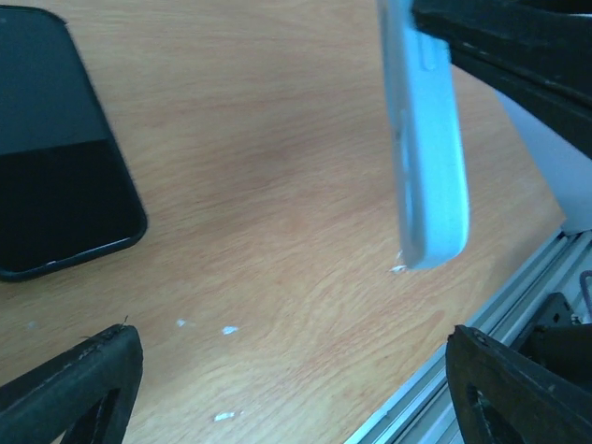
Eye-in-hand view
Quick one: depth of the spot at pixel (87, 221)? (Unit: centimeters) The depth is 19 cm.
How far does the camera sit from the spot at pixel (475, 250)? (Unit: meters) Estimated at 0.38 m.
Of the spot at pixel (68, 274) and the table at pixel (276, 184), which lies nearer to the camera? It's the spot at pixel (68, 274).
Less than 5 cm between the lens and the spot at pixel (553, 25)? No
